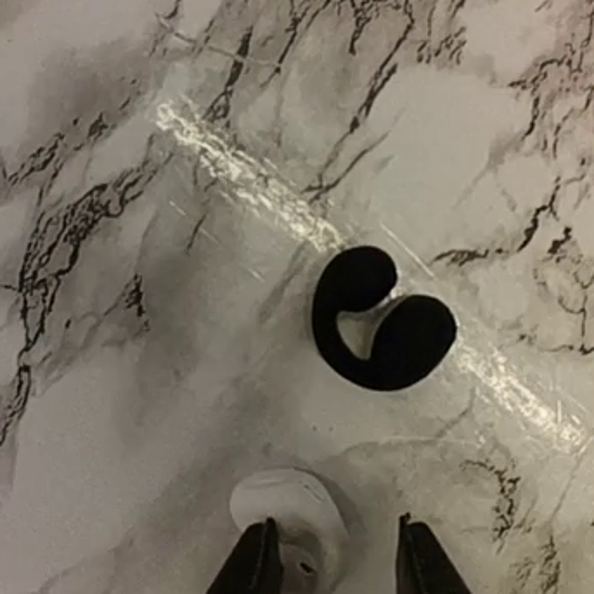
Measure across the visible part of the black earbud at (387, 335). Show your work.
Real size ≈ 2.6 cm
Opposite edges: (321, 277), (429, 372)
Size in pixels = √((429 - 321)² + (372 - 277)²) = 144 px
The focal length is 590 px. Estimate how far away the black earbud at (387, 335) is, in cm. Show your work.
Depth = focal length · real size / size in pixels = 590 · 2.6 / 144 = 10.7 cm
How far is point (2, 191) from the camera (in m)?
0.11
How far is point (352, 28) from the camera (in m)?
0.12
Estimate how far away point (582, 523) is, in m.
0.11
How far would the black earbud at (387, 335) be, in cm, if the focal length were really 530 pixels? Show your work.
Depth = focal length · real size / size in pixels = 530 · 2.6 / 144 = 9.6 cm
